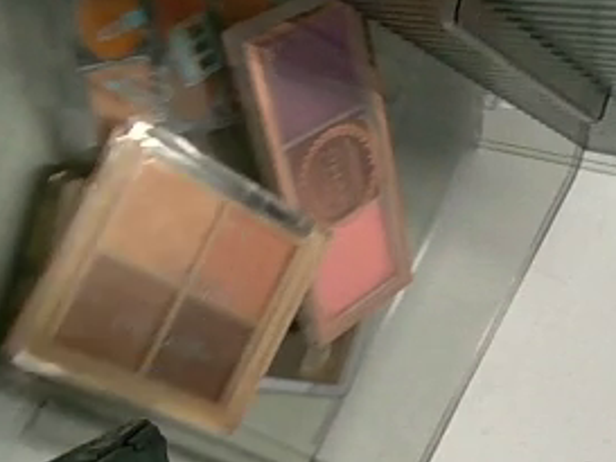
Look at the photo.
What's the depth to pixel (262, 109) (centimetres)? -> 25.6
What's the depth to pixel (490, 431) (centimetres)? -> 42.6
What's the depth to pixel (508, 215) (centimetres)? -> 39.5
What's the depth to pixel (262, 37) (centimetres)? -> 25.3
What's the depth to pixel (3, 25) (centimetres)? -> 23.3
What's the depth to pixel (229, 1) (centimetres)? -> 25.2
